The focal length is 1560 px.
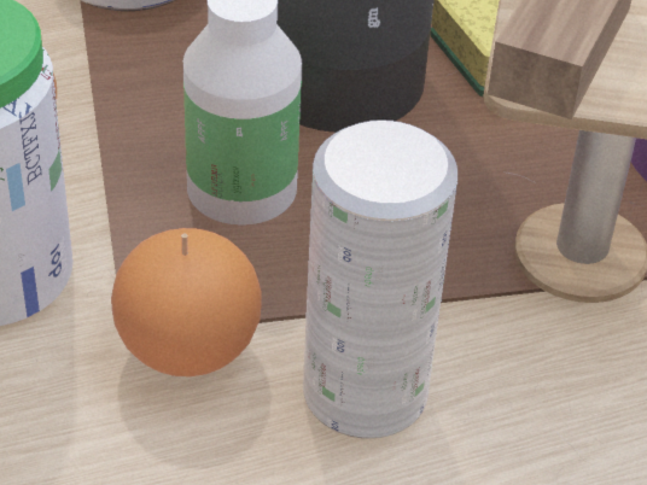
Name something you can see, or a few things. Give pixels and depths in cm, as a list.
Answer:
- block (563, 29): 60.9 cm
- bottle (242, 109): 68.3 cm
- can (376, 275): 57.5 cm

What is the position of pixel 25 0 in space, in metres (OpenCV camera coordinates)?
(-0.164, -0.134, 0.855)

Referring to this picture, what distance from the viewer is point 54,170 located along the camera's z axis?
2.129 ft

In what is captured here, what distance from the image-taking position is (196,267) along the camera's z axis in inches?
24.86

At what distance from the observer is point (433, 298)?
60.0 centimetres

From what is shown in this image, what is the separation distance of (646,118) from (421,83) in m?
0.201

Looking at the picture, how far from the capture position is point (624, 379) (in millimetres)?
678

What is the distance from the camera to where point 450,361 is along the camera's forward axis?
0.681 m

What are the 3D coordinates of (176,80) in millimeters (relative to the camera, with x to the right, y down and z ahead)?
(-76, -84, 807)

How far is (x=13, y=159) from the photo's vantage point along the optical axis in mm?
619

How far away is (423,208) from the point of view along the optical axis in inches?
21.96

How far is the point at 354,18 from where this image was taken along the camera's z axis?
0.733m
